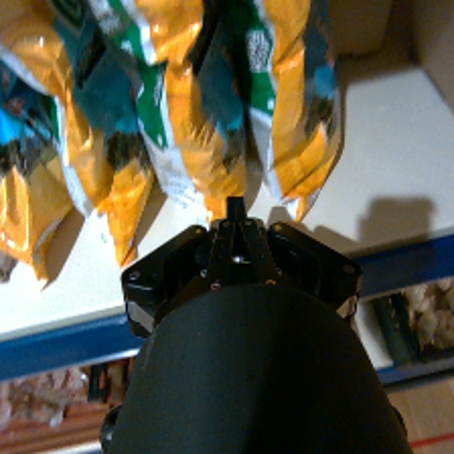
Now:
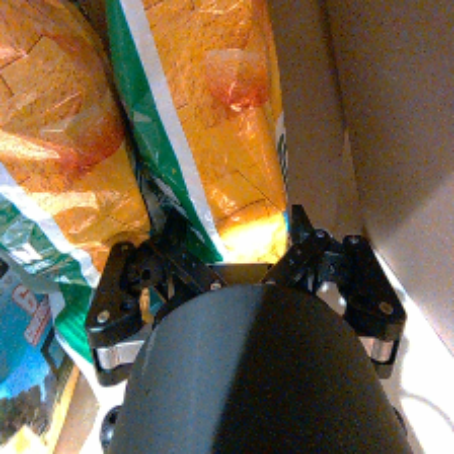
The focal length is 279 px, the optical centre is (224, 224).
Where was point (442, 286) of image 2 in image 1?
out of view
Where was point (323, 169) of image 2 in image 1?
out of view
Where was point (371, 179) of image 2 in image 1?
out of view
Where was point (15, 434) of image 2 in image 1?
[130, 162]
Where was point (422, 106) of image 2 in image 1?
out of view
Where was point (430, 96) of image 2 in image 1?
out of view
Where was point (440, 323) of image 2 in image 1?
out of view
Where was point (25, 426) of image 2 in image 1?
[135, 159]
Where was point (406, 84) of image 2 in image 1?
out of view
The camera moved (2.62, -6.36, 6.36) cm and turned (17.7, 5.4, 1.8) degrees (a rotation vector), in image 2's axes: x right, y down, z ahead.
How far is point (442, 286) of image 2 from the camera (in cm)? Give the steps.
In image 1: out of view, so can't triangulate
Depth ≈ 20.8 cm
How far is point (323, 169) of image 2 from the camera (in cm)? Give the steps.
In image 1: out of view, so can't triangulate
Depth ≈ 29.3 cm
